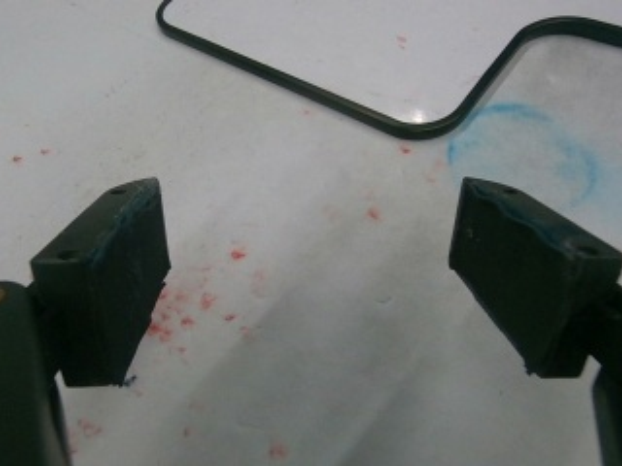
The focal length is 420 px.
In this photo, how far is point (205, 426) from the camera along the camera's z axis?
0.11 metres

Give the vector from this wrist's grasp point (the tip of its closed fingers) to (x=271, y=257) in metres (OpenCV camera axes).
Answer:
(-0.011, 0.012, 0.025)

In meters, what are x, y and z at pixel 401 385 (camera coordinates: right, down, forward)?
(0.023, 0.040, 0.111)

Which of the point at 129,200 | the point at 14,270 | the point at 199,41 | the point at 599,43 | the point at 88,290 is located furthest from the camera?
the point at 199,41

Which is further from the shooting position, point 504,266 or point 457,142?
point 457,142

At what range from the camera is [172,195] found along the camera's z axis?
0.491 ft

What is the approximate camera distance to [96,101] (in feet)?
0.59

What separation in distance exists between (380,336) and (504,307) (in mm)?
38

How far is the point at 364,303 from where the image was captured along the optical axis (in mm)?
123

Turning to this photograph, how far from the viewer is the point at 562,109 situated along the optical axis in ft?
0.50

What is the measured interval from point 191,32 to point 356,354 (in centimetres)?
16.5

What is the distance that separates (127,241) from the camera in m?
0.08

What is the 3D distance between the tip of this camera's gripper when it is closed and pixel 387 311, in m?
0.04

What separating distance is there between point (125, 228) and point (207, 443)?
6.2 centimetres

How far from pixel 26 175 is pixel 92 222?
10.9 cm

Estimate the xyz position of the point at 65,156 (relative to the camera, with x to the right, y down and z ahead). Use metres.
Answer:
(-0.100, -0.031, 0.166)

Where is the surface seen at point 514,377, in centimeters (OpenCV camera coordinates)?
(5.1, 3.7, 10.9)

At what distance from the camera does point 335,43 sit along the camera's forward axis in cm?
17.7

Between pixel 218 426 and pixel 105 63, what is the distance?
0.17 meters

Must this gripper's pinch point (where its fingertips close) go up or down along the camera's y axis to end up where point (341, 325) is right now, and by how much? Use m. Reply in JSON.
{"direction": "down", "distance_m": 0.031}

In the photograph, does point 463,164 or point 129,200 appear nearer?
point 129,200

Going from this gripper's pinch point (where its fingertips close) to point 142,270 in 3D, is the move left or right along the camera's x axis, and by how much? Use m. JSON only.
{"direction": "left", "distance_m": 0.036}

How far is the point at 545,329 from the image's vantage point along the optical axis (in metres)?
0.08

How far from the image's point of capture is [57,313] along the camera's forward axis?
7.1 cm

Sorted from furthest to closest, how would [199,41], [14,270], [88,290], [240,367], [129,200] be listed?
[199,41], [14,270], [240,367], [129,200], [88,290]

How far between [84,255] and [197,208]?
76mm

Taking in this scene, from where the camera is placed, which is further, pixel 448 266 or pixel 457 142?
pixel 457 142
